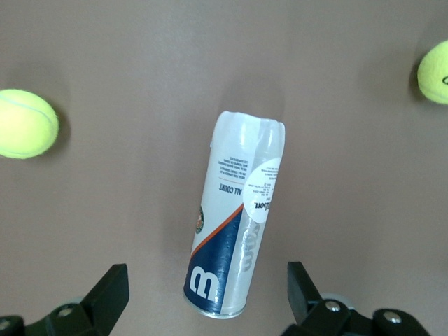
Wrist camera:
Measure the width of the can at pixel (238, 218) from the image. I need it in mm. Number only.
68
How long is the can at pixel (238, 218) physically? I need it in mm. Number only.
209
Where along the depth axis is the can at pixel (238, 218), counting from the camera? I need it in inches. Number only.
10.5
